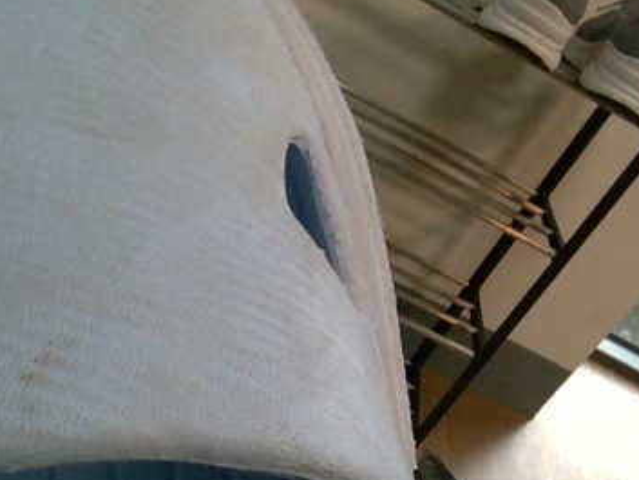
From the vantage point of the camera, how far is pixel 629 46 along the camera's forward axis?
0.609 meters

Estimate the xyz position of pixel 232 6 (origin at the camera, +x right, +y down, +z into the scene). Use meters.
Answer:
(-0.012, -0.032, 0.102)

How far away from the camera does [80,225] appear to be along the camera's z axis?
0.069m

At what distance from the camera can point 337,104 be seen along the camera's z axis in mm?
119

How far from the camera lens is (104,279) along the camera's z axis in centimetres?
6.7

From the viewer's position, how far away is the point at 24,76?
0.253ft

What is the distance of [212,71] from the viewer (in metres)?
0.090

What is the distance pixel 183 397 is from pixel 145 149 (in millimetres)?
27

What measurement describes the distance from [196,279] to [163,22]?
0.119 ft

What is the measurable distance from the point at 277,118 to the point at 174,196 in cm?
2.6

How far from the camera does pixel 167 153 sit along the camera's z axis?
0.254 feet

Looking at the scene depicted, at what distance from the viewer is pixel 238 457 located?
67mm

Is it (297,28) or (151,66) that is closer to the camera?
(151,66)

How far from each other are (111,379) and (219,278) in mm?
15

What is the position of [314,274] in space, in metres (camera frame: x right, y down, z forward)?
(-0.001, 0.004, 0.083)

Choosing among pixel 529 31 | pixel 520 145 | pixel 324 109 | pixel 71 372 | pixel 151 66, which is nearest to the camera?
pixel 71 372

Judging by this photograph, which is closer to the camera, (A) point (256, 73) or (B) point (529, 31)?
(A) point (256, 73)

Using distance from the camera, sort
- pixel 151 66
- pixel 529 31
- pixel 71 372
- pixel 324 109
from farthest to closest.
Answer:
pixel 529 31 > pixel 324 109 > pixel 151 66 > pixel 71 372

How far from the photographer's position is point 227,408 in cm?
6.7

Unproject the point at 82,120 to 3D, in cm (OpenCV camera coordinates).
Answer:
(-2.4, -1.2, 7.6)

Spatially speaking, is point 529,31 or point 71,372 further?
point 529,31
